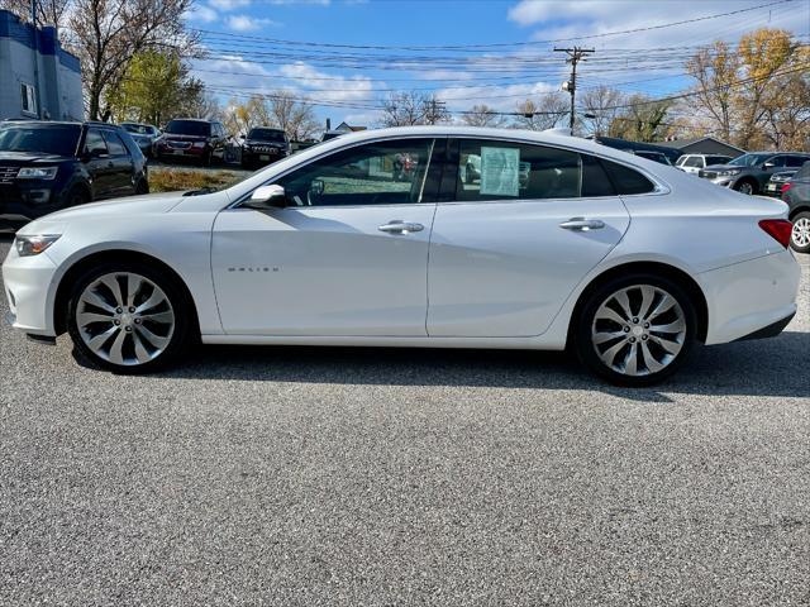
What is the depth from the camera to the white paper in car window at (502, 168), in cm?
434.8
